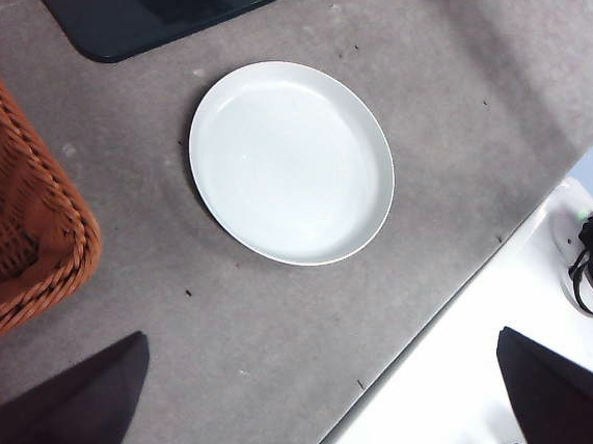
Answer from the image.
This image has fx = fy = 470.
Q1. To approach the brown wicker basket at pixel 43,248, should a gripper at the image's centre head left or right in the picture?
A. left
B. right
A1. A. left

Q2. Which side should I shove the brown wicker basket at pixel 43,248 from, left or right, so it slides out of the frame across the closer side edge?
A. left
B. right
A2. B. right

